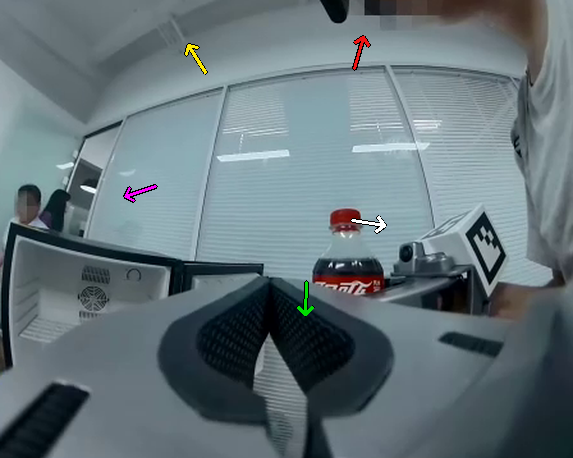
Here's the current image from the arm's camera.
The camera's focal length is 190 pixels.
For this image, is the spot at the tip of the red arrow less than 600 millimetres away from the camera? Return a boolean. false
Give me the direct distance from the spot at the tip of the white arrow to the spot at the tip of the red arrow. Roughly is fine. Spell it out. one thousand three hundred fifty-seven millimetres
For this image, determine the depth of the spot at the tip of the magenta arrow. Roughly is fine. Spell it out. one thousand sixty-eight millimetres
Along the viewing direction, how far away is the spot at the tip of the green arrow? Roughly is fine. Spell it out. eighty-eight millimetres
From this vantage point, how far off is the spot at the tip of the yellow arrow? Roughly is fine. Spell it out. one thousand two hundred fifty-five millimetres
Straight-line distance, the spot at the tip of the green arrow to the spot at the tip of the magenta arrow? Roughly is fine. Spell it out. one thousand five hundred one millimetres
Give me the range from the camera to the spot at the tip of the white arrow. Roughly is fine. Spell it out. seven hundred seventy-three millimetres
